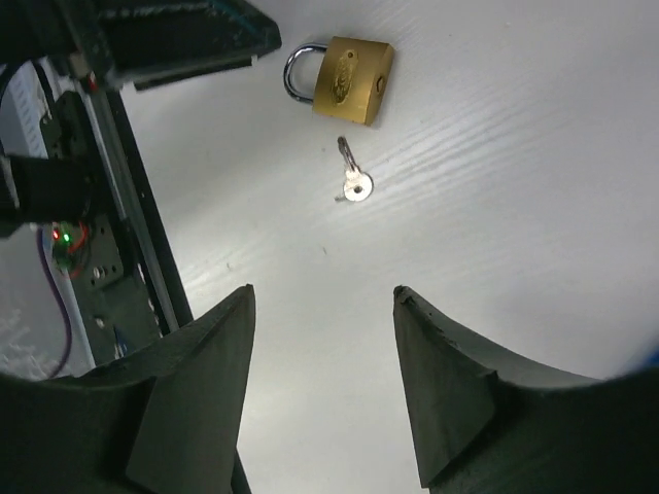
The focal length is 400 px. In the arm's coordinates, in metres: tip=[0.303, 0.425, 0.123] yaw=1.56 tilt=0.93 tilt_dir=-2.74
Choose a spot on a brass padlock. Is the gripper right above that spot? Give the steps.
Brass padlock: at (351, 84)
Going straight down, the gripper lands at: (411, 265)
Gap right in the image ≈ -0.032 m
Gap up in the image ≈ 0.108 m
Image right, in the arm's axes = (cos(yaw), sin(yaw)) = (cos(1.56), sin(1.56)) = (0.011, 1.000)
Image up, in the arm's axes = (-sin(yaw), cos(yaw)) = (-1.000, 0.011)
Move = gap right × image right + gap up × image up = -0.032 × (0.011, 1.000) + 0.108 × (-1.000, 0.011) = (-0.108, -0.031) m
Target = tip + move = (0.303, 0.425) + (-0.108, -0.031) = (0.195, 0.394) m
Length of the move = √((-0.108)² + (-0.031)²) = 0.112 m
Lined up (within 0.02 m)? 0.112 ≥ 0.02, so no
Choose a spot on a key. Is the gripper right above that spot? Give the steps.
Key: at (357, 185)
Going straight down, the gripper lands at: (411, 265)
Gap right in the image ≈ -0.037 m
Gap up in the image ≈ 0.050 m
Image right, in the arm's axes = (cos(yaw), sin(yaw)) = (cos(1.56), sin(1.56)) = (0.011, 1.000)
Image up, in the arm's axes = (-sin(yaw), cos(yaw)) = (-1.000, 0.011)
Move = gap right × image right + gap up × image up = -0.037 × (0.011, 1.000) + 0.050 × (-1.000, 0.011) = (-0.050, -0.036) m
Target = tip + move = (0.303, 0.425) + (-0.050, -0.036) = (0.253, 0.389) m
Length of the move = √((-0.050)² + (-0.036)²) = 0.062 m
Lined up (within 0.02 m)? 0.062 ≥ 0.02, so no
